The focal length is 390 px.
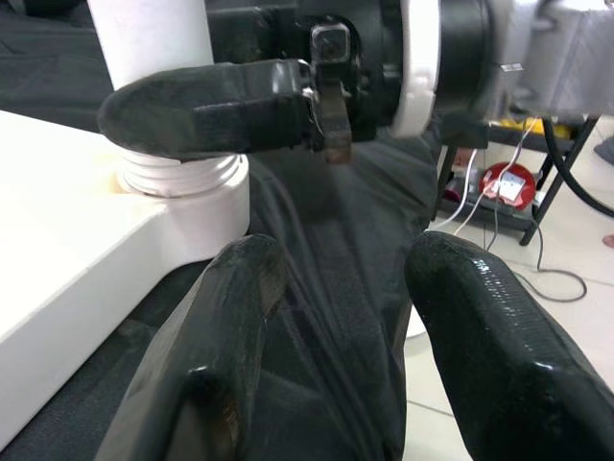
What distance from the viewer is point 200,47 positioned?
126mm

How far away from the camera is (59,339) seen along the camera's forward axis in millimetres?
113

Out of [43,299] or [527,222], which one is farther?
[527,222]

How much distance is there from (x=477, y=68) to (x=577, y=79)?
3.2 cm

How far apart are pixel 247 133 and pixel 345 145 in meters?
0.030

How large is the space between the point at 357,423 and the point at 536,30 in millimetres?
135

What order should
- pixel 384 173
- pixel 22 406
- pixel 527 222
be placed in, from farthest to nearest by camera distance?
pixel 527 222, pixel 384 173, pixel 22 406

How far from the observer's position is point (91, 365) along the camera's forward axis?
0.395 ft

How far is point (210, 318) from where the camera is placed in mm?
62

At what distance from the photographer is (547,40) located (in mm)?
127

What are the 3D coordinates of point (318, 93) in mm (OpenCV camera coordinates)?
(2, -42, 122)

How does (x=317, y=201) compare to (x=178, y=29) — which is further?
(x=317, y=201)

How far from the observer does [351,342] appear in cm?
13.2

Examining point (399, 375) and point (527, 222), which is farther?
point (527, 222)

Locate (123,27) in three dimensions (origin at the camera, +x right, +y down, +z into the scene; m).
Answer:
(-0.057, -0.061, 0.116)

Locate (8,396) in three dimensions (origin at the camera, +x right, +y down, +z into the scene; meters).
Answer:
(-0.080, 0.044, 0.103)

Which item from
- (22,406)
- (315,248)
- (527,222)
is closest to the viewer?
(22,406)

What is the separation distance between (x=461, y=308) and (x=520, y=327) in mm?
12

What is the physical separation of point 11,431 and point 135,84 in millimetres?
100

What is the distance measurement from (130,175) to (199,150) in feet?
0.131

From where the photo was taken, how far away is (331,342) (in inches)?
5.16

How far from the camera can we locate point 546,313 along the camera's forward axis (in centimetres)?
6.4

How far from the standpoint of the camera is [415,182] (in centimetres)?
21.4
